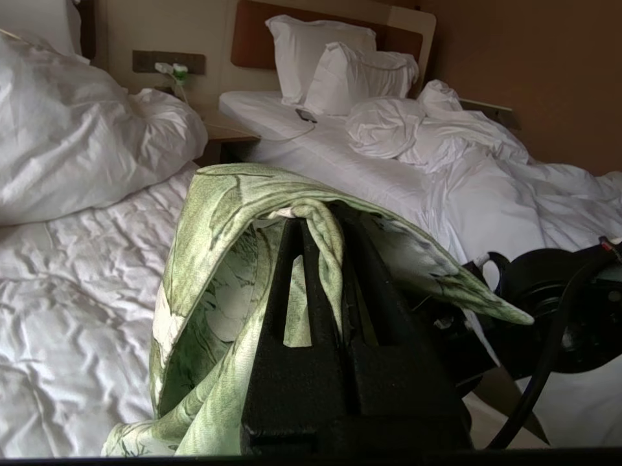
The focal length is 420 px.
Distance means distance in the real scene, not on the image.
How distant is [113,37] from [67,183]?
111.5 cm

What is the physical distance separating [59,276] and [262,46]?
5.686 feet

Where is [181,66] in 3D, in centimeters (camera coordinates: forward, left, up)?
(186.1, 59.1, 75.3)

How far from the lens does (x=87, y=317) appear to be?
0.641 metres

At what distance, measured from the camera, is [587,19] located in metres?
1.906

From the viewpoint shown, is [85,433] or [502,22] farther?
[502,22]

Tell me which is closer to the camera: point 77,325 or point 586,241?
point 77,325

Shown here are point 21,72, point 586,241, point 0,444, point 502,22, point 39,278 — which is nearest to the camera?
point 0,444

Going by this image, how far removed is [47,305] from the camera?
643 mm

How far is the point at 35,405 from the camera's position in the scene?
1.657ft

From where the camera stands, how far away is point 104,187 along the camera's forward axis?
0.901 m

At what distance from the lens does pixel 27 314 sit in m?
0.620

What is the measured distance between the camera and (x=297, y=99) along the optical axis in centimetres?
203.4

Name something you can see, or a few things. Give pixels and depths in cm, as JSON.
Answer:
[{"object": "bed", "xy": [17, 310], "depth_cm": 62.1}]

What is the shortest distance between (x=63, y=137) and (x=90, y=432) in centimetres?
61.3

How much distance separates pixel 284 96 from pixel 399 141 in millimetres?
695

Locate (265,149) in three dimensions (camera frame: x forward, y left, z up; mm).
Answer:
(1869, 213, 373)

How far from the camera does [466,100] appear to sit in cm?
234.8
